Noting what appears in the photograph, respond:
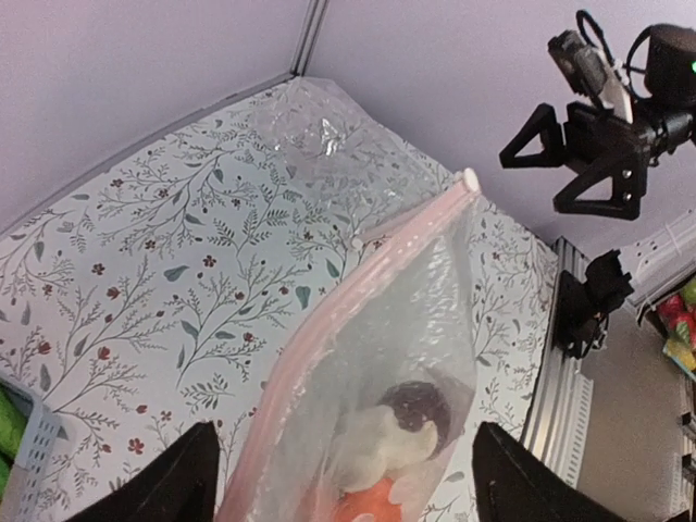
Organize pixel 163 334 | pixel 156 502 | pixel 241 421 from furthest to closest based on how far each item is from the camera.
pixel 163 334 → pixel 241 421 → pixel 156 502

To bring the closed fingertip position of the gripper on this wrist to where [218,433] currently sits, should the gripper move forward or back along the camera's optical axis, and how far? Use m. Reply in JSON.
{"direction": "forward", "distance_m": 0.237}

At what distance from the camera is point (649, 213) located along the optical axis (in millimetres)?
615

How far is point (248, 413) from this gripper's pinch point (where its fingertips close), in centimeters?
30.0

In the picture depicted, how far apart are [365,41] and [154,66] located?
17.95 inches

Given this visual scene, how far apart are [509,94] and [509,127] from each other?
0.234 feet

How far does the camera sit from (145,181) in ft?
1.567

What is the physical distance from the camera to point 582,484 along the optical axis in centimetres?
40.7

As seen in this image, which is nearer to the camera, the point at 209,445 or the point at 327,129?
the point at 209,445

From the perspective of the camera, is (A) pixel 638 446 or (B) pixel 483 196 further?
(B) pixel 483 196

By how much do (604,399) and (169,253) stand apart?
73.5 centimetres

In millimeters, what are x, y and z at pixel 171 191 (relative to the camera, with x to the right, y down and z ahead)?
(-246, -91, 482)

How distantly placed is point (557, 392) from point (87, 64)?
0.821 m

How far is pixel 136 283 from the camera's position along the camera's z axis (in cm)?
39.0

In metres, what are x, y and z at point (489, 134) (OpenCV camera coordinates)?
(0.304, -0.254, 0.706)

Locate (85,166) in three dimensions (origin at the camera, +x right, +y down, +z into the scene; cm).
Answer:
(-38.8, -13.4, 45.2)

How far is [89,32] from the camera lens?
12.71 inches

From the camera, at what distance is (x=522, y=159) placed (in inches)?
12.89

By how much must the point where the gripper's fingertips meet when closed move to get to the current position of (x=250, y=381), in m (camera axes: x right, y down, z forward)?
(-0.101, 0.082, 0.280)

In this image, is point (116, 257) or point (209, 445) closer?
point (209, 445)

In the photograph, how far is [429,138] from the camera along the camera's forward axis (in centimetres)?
78.4

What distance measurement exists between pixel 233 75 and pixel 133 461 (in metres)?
0.660

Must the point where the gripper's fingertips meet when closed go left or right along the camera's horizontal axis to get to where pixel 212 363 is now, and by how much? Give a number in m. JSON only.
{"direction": "left", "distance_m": 0.142}

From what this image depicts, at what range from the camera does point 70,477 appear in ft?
0.806

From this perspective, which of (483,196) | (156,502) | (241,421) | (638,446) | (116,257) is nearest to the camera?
(156,502)

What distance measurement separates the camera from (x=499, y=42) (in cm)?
58.3

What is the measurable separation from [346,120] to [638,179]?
1.958ft
